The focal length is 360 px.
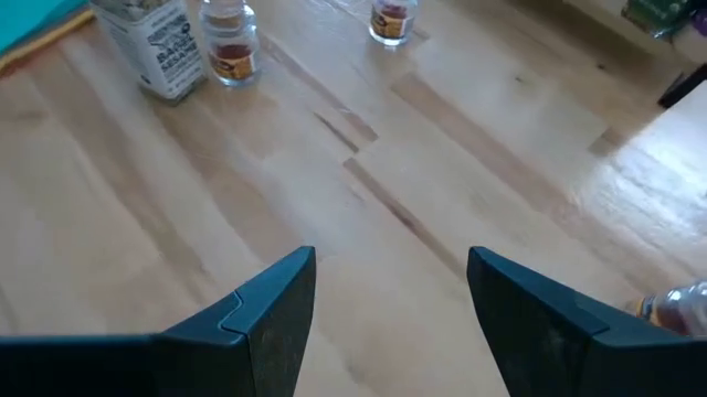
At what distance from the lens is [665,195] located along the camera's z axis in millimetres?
292

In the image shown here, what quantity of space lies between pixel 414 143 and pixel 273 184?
0.116 m

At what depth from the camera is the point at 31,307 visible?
202mm

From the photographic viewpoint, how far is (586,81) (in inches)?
13.77

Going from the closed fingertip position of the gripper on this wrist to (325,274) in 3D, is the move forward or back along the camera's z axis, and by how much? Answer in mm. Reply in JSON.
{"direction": "forward", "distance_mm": 120}

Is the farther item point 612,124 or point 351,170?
point 612,124

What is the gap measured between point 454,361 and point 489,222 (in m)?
0.101

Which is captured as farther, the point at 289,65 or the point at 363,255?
the point at 289,65

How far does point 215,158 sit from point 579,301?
0.248 m

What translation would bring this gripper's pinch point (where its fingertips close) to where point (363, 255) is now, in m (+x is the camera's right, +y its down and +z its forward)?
(-0.008, 0.019, 0.129)

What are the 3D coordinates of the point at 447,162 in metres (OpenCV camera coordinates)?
(0.069, -0.029, 0.283)

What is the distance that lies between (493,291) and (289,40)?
0.313 metres

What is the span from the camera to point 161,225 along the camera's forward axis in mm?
233

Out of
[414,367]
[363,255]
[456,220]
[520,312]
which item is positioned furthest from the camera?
[456,220]

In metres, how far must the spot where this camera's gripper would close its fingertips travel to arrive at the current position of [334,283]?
0.126

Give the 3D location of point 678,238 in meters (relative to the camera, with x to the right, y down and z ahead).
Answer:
(0.245, 0.030, 0.272)

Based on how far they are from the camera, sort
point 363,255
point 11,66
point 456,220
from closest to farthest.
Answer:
point 363,255
point 456,220
point 11,66

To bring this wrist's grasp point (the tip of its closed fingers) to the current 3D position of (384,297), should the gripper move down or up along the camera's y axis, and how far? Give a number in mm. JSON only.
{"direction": "down", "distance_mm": 43}

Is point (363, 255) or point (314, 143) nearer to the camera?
point (363, 255)

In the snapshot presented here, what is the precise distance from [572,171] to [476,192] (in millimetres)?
91

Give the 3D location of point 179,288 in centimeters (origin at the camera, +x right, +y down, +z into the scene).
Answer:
(-11.0, 5.4, 21.5)

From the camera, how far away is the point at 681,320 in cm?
20.1

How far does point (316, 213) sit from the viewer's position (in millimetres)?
250

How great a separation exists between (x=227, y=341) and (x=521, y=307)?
59mm

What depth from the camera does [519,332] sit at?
7.8cm

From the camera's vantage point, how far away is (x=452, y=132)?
298mm

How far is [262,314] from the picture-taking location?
0.064m
